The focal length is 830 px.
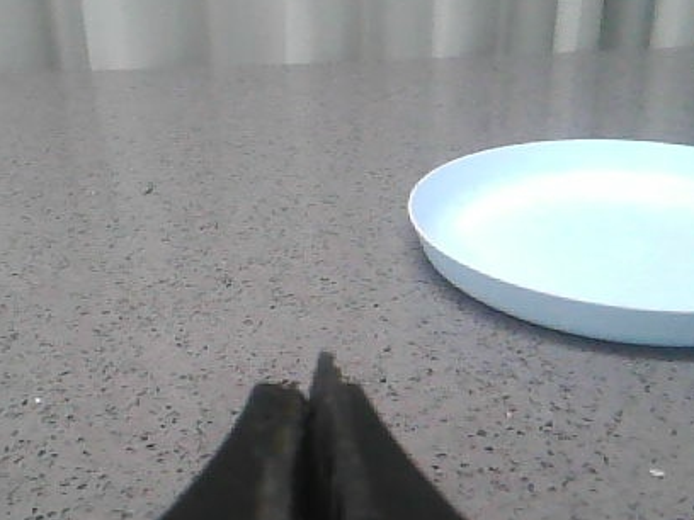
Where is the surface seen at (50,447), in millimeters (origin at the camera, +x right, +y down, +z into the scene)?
(-90, 57, 250)

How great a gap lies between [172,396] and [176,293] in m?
0.08

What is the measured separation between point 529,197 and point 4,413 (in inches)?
10.64

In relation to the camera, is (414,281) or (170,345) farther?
(414,281)

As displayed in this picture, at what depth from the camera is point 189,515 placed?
8.1 cm

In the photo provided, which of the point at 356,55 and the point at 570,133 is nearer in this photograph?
the point at 570,133

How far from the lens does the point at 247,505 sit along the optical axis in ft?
0.27

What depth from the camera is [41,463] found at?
0.800ft

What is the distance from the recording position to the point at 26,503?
0.23 meters

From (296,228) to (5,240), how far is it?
14.0cm

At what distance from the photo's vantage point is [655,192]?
0.42 m

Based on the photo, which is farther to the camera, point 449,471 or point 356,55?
point 356,55

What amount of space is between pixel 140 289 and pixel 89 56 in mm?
462

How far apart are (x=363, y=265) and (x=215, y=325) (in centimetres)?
7.6

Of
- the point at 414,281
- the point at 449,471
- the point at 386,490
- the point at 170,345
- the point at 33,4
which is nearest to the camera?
the point at 386,490

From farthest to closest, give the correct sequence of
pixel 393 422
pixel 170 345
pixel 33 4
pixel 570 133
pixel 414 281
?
pixel 33 4 > pixel 570 133 > pixel 414 281 > pixel 170 345 > pixel 393 422

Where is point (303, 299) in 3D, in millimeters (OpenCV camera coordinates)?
(-17, 16, 333)

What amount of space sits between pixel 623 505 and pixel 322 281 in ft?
0.52

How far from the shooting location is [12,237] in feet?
1.31

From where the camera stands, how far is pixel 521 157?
0.44 meters

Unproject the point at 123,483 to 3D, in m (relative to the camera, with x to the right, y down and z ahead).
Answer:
(-0.063, 0.063, 0.235)

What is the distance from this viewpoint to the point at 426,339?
0.999 ft

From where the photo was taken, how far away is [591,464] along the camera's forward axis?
0.790 feet
